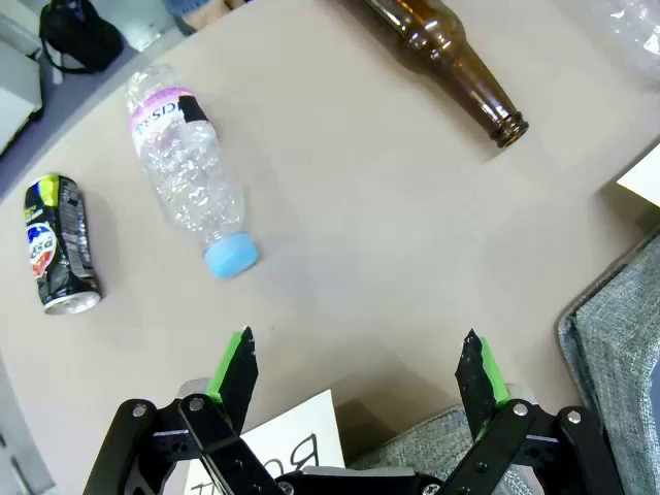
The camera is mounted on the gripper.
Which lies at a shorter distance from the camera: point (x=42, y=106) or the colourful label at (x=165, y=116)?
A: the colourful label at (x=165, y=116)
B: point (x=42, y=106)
A
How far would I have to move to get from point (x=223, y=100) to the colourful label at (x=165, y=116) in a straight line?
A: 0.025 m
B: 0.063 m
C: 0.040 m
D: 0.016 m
B
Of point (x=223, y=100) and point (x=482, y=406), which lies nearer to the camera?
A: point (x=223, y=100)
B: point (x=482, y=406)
B
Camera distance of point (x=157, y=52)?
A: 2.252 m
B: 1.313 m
B
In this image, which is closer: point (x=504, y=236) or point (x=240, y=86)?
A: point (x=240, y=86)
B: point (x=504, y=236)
B
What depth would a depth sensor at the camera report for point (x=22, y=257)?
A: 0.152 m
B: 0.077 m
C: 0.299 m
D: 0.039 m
C
